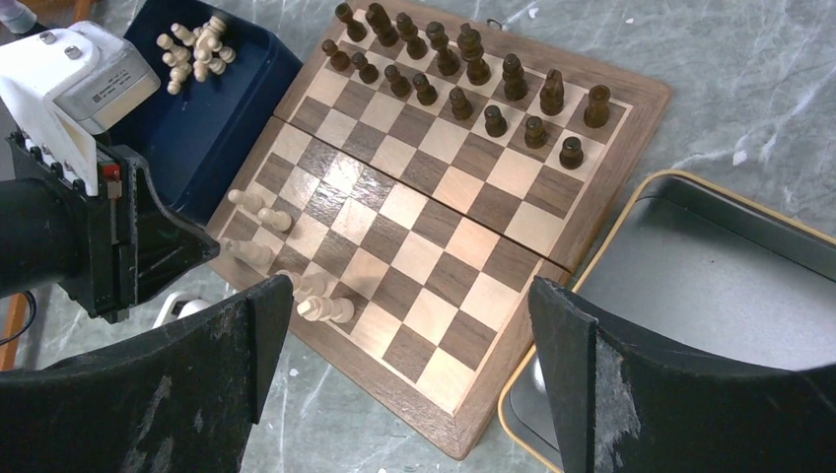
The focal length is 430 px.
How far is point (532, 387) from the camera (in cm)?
28.6
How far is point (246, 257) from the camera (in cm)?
34.3
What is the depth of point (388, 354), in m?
0.304
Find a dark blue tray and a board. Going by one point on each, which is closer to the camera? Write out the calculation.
Dark blue tray: at (192, 130), depth ≈ 44.5 cm
Board: at (440, 212), depth ≈ 31.5 cm
Comparison: 31.5 < 44.5
Closer to the camera: board
